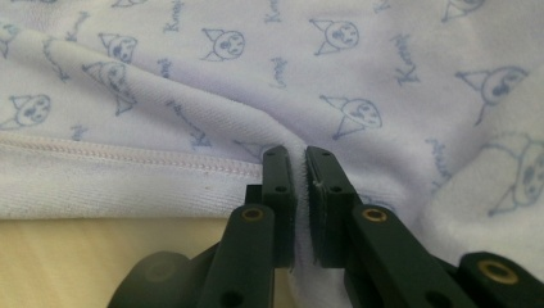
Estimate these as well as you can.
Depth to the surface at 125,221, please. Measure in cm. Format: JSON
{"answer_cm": 10.0}
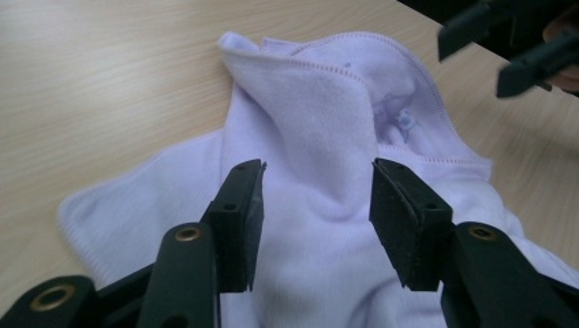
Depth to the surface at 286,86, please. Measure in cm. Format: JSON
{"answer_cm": 20.7}
